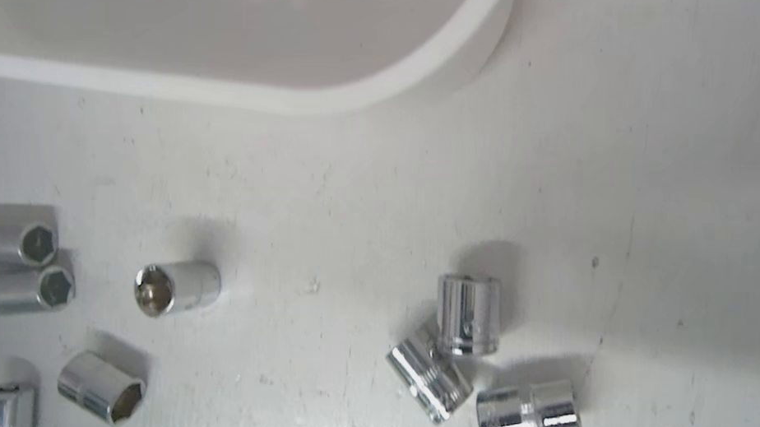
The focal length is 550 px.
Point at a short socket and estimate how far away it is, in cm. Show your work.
Pixel: (470, 294)
Edges: (436, 313), (499, 315)
Size in pixels = sqrt((499 - 436)^2 + (315 - 313)^2) = 63 px
Actual size ≈ 1.9 cm
Distance from the camera = focal length * actual size / size in pixels = 550 * 1.9 / 63 = 16.6 cm
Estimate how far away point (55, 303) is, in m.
0.209
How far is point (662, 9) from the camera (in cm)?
16.5
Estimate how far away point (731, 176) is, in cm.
15.9
